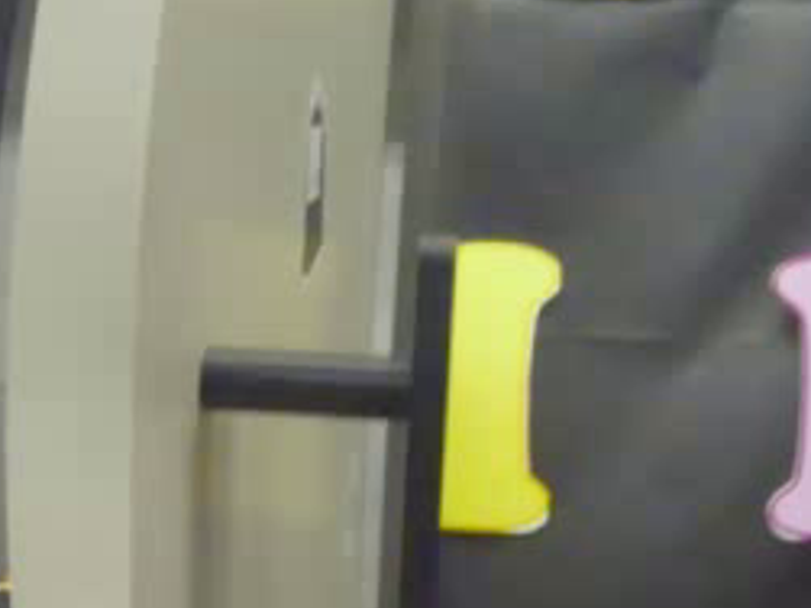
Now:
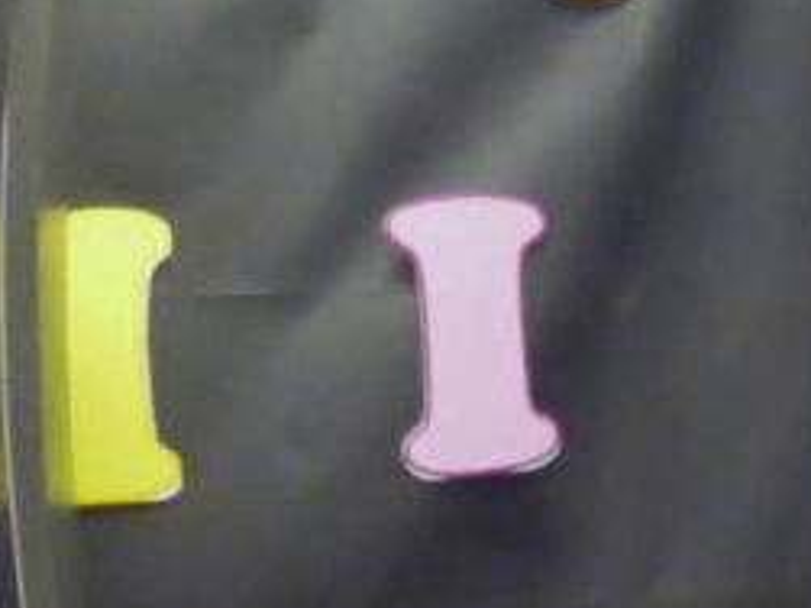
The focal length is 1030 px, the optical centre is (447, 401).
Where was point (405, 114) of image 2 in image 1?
[798, 165]
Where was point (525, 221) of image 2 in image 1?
out of view
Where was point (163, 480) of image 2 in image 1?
[530, 513]
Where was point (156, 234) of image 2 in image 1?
[546, 272]
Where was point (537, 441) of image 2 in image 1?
out of view
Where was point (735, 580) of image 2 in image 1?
out of view
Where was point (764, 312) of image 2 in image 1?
out of view
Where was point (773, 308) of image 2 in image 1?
out of view
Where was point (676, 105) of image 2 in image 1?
out of view
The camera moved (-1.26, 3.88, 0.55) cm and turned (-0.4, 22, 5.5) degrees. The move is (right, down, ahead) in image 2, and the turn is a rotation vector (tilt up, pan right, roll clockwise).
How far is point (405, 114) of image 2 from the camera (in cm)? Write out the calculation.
In image 1: (798, 165)
Lens distortion: too large to triangulate
Depth ~ 89.7 cm
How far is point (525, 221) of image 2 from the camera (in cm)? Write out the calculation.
In image 1: out of view, so can't triangulate
Depth ~ 91.6 cm
